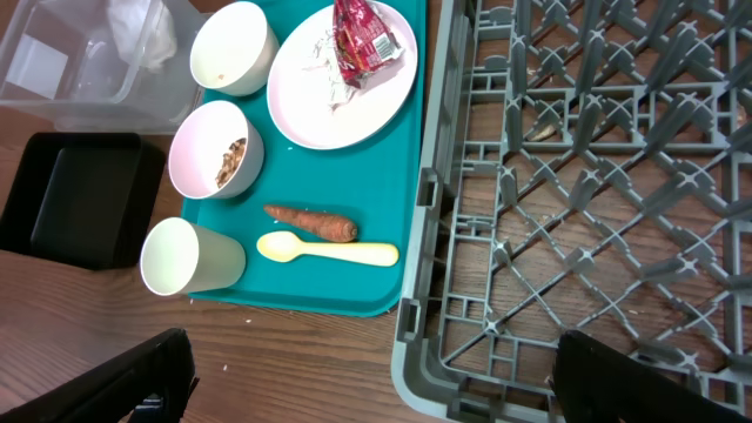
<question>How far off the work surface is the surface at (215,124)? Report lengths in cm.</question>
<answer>Relative to the work surface, the height of the surface at (215,124) is 3.3 centimeters.</answer>
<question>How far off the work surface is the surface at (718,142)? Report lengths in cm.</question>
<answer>Relative to the work surface, the height of the surface at (718,142) is 1.7 centimeters.</answer>
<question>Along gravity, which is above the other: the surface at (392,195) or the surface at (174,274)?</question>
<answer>The one that's higher is the surface at (174,274).</answer>
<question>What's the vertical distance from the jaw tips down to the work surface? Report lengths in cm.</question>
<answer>The fingertips are 26.9 centimeters off the work surface.</answer>
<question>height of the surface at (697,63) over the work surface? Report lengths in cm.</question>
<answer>Measured up from the work surface, the surface at (697,63) is at 1.8 centimeters.</answer>
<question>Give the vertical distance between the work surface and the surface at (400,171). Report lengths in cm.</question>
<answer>Measured up from the work surface, the surface at (400,171) is at 0.0 centimeters.</answer>
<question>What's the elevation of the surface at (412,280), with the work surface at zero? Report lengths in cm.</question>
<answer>The surface at (412,280) is 10.3 centimeters above the work surface.</answer>
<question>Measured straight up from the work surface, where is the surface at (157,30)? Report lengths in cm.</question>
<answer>Relative to the work surface, the height of the surface at (157,30) is 9.2 centimeters.</answer>
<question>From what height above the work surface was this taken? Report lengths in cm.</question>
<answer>The camera is 36.2 centimeters above the work surface.</answer>
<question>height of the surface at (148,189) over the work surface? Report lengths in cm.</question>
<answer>Relative to the work surface, the height of the surface at (148,189) is 1.6 centimeters.</answer>
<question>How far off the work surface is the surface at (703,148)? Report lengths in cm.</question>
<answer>Relative to the work surface, the height of the surface at (703,148) is 1.6 centimeters.</answer>
